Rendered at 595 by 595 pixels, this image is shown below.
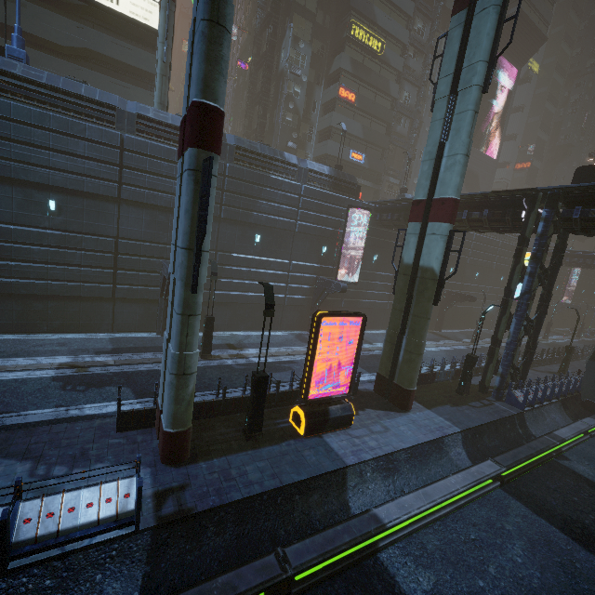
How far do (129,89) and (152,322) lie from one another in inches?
828

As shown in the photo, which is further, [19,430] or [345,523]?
[19,430]

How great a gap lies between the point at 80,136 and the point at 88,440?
15601 mm

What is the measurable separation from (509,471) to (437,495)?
5.18 metres

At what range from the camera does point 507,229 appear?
18.4m

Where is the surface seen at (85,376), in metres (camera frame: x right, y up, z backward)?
(-9.50, -3.55, -13.30)

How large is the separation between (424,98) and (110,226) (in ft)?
152

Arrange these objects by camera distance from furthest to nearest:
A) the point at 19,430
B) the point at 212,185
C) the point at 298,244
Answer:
the point at 298,244, the point at 19,430, the point at 212,185

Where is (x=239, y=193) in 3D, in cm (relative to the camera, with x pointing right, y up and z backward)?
(-408, 728, -2091)

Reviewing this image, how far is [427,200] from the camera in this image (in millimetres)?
13734

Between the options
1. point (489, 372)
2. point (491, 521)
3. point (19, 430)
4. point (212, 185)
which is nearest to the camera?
point (212, 185)

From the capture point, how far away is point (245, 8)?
4288 cm

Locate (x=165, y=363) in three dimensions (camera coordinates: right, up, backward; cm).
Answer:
(-421, -210, -953)

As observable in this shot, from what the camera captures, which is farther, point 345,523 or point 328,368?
point 328,368

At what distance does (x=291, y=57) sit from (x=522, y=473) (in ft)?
129

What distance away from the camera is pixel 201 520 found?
25.4 ft

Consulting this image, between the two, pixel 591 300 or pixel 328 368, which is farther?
pixel 591 300

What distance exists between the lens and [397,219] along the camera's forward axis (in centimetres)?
2506

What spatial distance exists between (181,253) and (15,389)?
9.98 m

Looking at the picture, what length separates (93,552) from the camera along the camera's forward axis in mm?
6566

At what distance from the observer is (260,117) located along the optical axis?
3256 centimetres

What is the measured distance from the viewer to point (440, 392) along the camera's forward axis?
17578mm

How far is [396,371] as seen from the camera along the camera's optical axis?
14.9 metres
